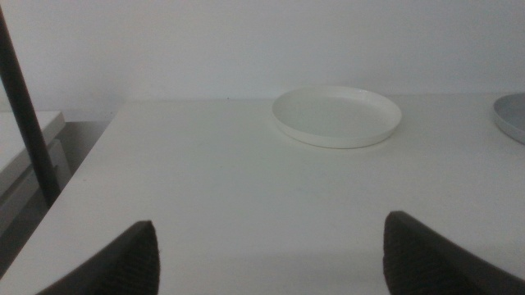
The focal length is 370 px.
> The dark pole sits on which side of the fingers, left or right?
left
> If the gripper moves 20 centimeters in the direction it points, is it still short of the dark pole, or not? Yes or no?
yes
